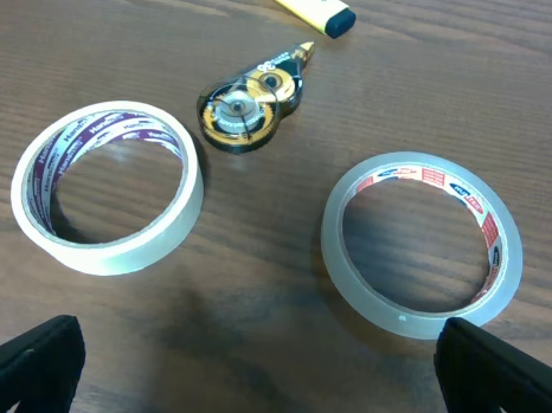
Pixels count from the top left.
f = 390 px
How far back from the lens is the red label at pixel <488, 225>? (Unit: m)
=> 0.191
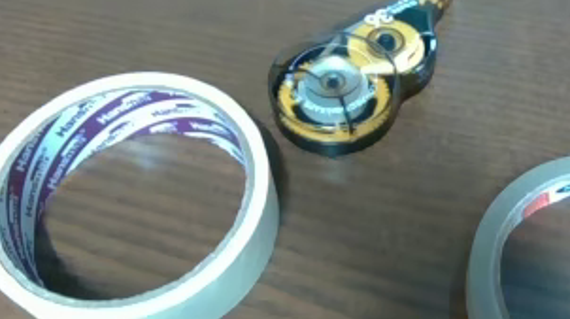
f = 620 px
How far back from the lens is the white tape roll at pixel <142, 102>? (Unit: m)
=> 0.213
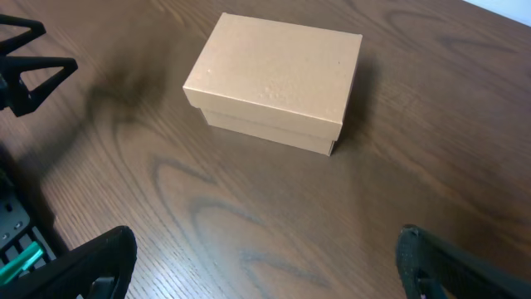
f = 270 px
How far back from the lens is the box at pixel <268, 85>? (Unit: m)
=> 0.314
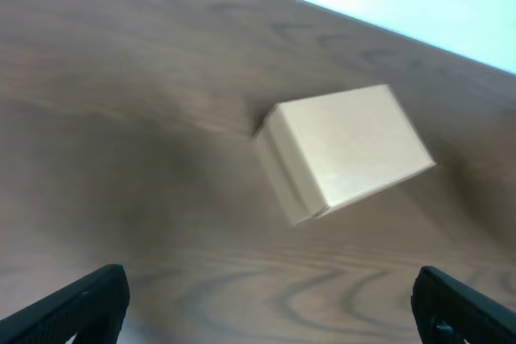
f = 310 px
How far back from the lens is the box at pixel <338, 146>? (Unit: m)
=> 0.369
